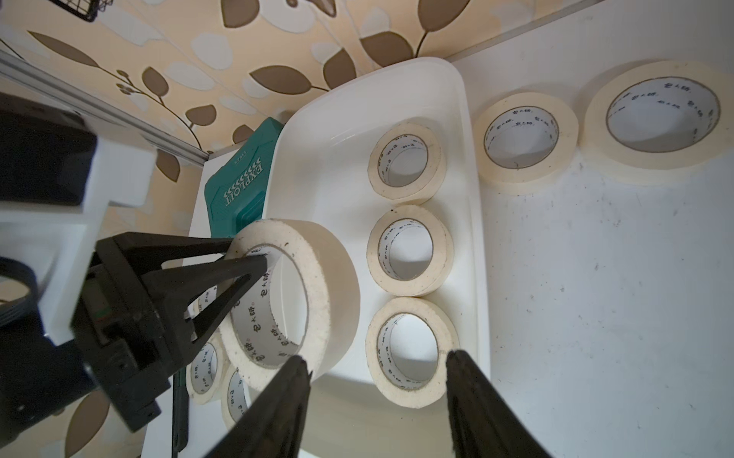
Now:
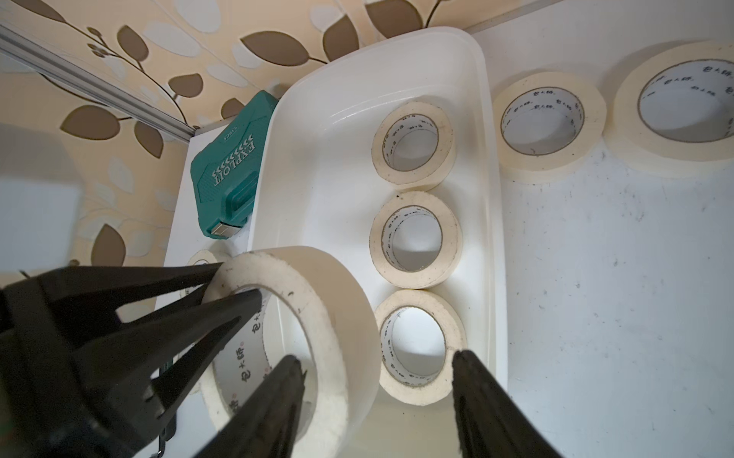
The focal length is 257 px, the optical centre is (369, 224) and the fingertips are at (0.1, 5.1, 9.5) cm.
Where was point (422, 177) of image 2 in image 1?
[414, 192]
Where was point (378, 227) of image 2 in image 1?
[374, 239]
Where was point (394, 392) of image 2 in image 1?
[391, 395]
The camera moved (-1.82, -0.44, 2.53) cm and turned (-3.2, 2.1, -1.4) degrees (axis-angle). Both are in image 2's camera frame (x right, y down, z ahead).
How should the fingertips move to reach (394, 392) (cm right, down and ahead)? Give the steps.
Match in image 1: (391, 395)
Lens distortion: small
Without the rotation = (391, 395) rotated by (3.2, -2.1, 1.4) degrees = (377, 375)
Parallax in x = 377 - 394 = -17 px
Pixels from centre = 377 - 369 = 8 px
Depth = (focal length * move right - pixels from centre * move ahead) / parallax = (257 * (-1.82) - 8 * 2.53) / (-17) = (-467.74 - 20.24) / (-17) = -487.98 / (-17) = 28.7 cm
Right of the camera ~ 2.8 cm
Down from the camera ~ 17.5 cm
Offset = (right, down, depth) - fingertips = (2.8, 17.5, 28.7) - (0.1, 5.1, 9.5) = (2.7, 12.4, 19.2) cm
Would the fingertips close on that exact spot? no
